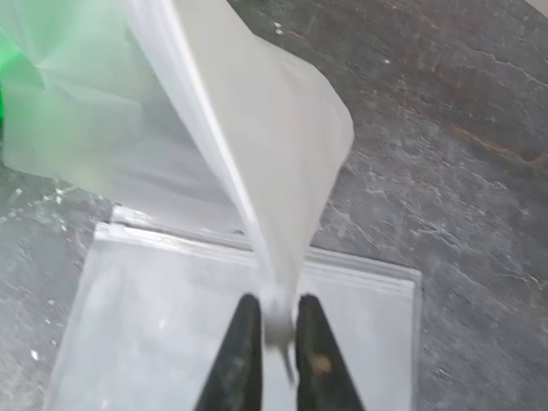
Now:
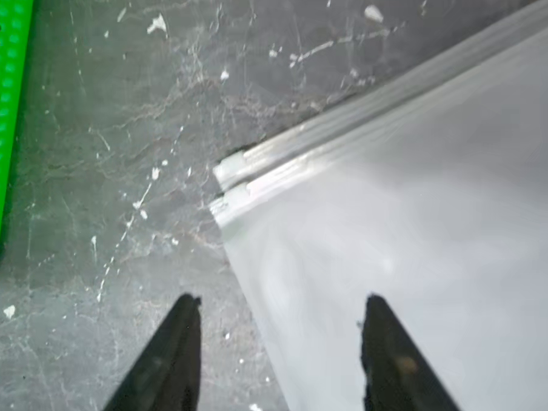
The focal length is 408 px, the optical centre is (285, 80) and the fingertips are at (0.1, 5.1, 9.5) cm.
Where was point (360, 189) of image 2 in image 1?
[178, 273]
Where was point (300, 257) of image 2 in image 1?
[122, 286]
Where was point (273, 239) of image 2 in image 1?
[116, 266]
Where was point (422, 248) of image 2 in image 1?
[185, 326]
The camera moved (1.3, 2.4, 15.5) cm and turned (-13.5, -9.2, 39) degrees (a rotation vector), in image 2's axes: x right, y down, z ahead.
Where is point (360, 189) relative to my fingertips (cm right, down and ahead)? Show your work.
Match in image 1: (178, 273)
Lens distortion: small, but non-square pixels can throw off triangulation
Depth by eye ~ 18.0 cm
Right of the camera ~ 3.3 cm
Down from the camera ~ 4.5 cm
From the fingertips = (right, down, depth) - fingertips = (3.3, 4.5, 18.0) - (0.1, 5.1, 9.5) = (3.2, -0.6, 8.5) cm
Is that point where the fingertips would close? no
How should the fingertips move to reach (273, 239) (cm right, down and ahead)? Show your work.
Match in image 1: (116, 266)
Lens distortion: small, but non-square pixels can throw off triangulation
Depth by eye ~ 18.8 cm
Right of the camera ~ -0.6 cm
Down from the camera ~ 6.8 cm
From the fingertips = (right, down, depth) - fingertips = (-0.6, 6.8, 18.8) - (0.1, 5.1, 9.5) = (-0.7, 1.7, 9.3) cm
Is that point where the fingertips would close? no
